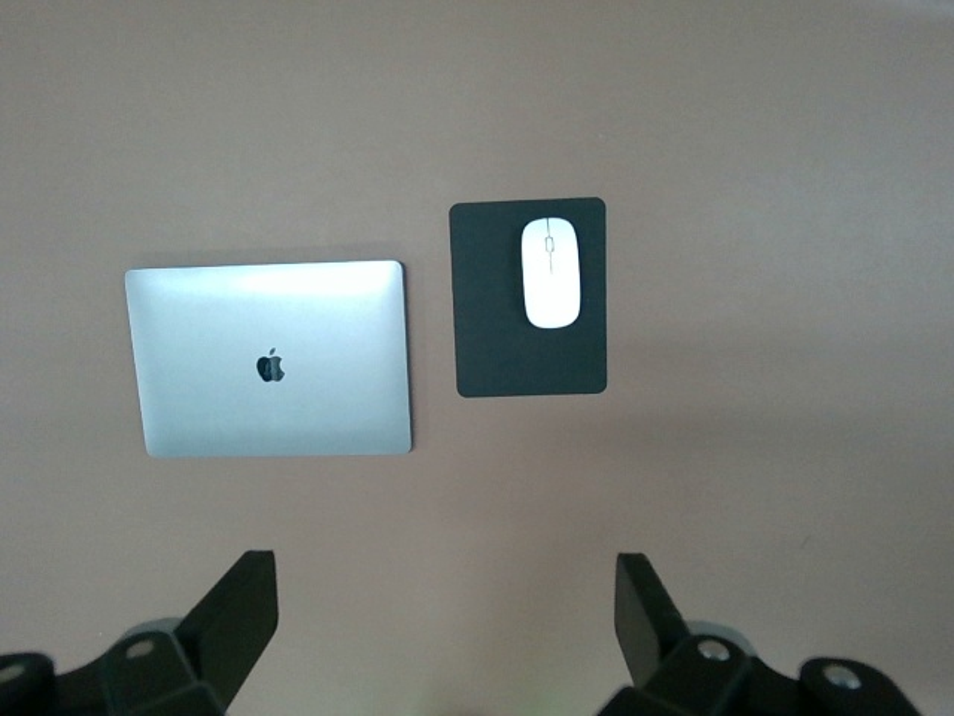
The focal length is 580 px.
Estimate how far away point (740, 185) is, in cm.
59.9
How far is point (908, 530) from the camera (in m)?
0.651
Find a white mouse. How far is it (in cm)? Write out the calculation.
Location: (547, 245)
Endpoints: (548, 218), (553, 326)
Apparent size = sqrt((553 - 548)^2 + (326 - 218)^2) = 108 px
Actual size: about 11.2 cm
Distance from the camera = focal length * actual size / apparent size = 580 * 11.2 / 108 = 60.1 cm
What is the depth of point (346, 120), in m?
0.599
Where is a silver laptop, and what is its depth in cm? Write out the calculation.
Location: (279, 358)
Endpoints: (136, 366), (405, 356)
Apparent size = sqrt((405 - 136)^2 + (366 - 356)^2) = 269 px
Actual size: about 30.2 cm
Distance from the camera = focal length * actual size / apparent size = 580 * 30.2 / 269 = 65.1 cm
